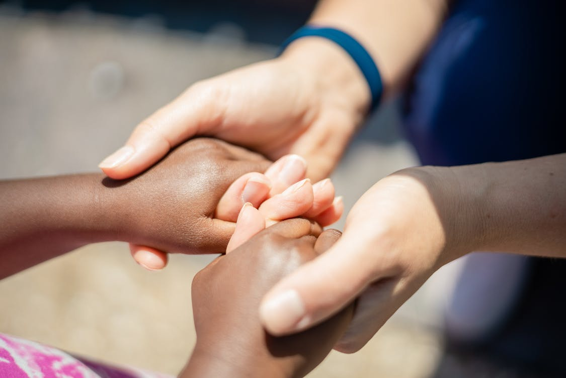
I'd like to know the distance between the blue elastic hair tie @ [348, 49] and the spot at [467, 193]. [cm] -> 13.9
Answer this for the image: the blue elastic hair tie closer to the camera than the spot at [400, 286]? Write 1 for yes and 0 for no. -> 0
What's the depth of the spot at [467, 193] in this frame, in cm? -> 34.9
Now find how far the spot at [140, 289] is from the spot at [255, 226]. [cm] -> 22.9
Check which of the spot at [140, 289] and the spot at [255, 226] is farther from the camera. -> spot at [140, 289]
